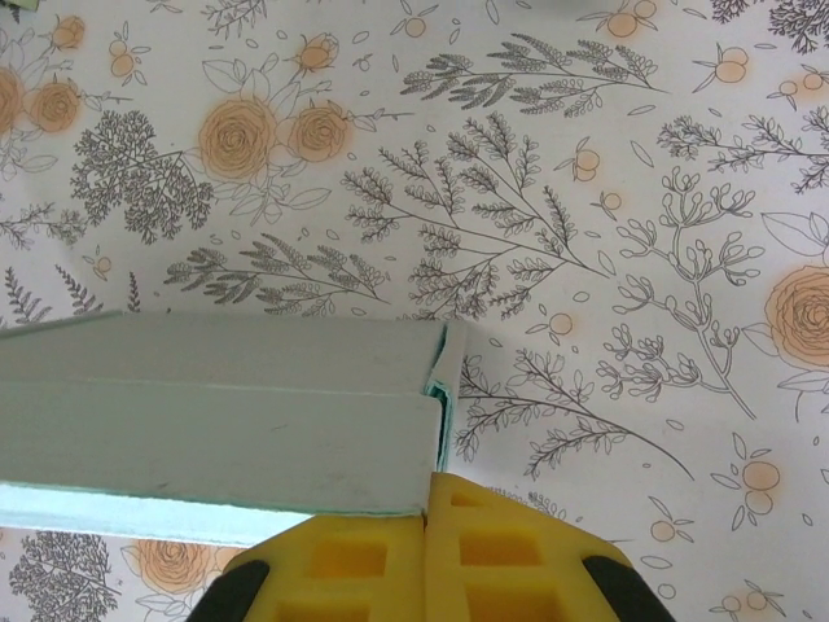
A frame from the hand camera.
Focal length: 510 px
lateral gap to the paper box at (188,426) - 5 cm left
